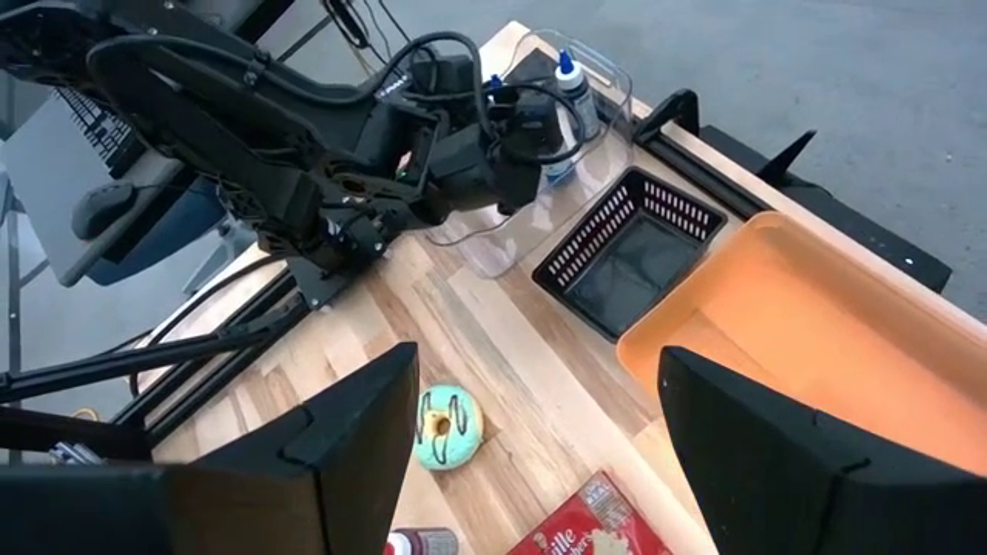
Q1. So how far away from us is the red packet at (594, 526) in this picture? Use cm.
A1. 41.9

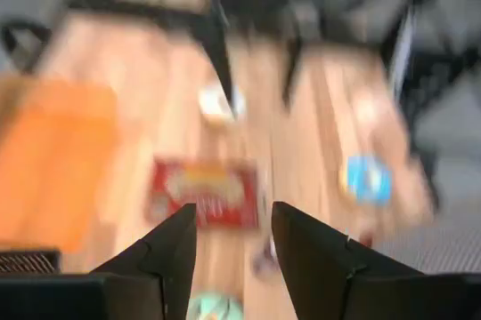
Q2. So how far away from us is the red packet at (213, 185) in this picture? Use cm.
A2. 43.6

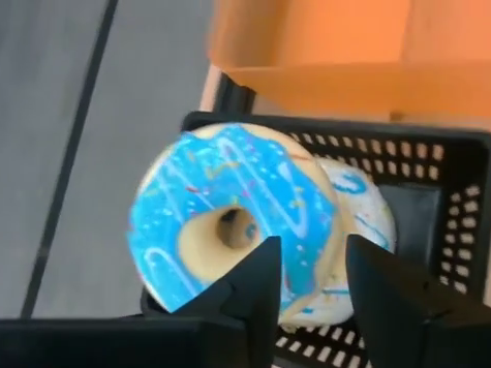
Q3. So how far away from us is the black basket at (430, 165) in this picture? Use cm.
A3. 16.2

